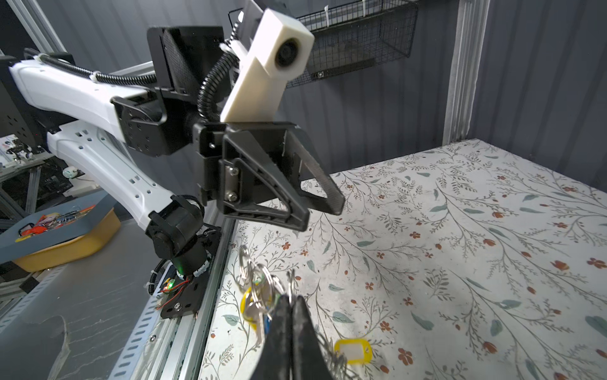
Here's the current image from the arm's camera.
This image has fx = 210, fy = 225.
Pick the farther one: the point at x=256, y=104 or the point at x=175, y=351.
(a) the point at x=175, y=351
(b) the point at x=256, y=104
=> a
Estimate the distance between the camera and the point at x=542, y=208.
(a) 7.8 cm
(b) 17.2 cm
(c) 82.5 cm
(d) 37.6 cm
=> d
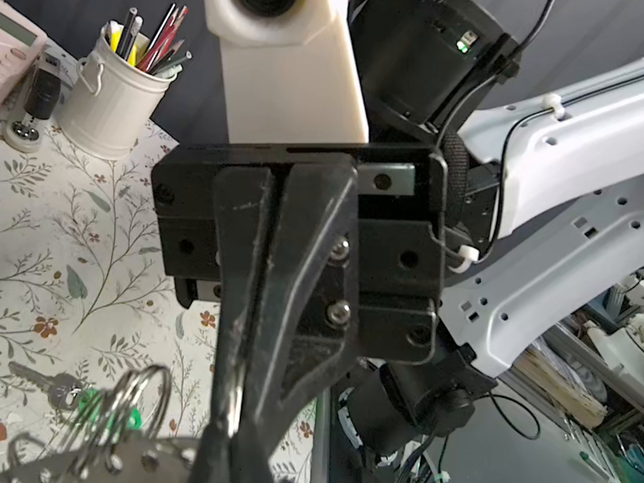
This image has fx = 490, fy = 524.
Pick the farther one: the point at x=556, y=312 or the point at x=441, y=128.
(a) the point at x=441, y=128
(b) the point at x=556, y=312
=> b
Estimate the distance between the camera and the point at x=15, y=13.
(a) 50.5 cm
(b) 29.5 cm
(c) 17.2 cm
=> a
